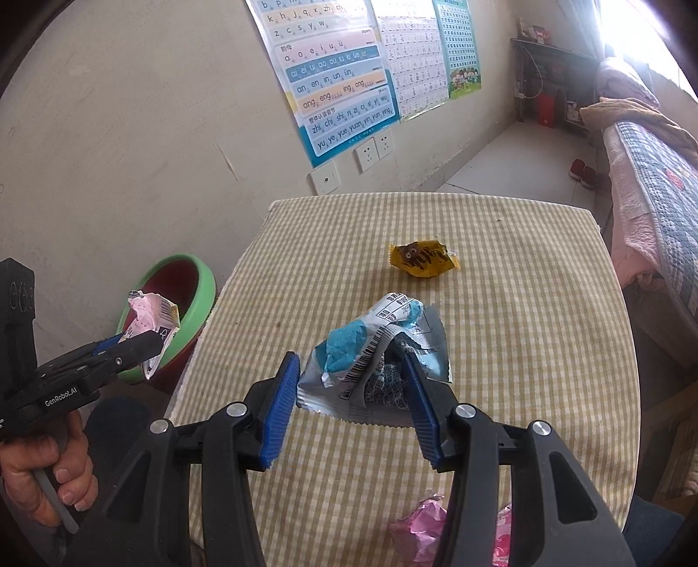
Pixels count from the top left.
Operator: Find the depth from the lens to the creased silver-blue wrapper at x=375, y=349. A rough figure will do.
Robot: Approx. 110 mm
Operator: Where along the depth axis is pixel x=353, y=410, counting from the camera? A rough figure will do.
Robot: Approx. 111 mm
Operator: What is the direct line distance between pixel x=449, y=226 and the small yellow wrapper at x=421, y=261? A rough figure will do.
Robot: Approx. 87 mm
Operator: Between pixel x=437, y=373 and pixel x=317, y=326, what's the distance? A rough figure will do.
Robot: Approx. 193 mm
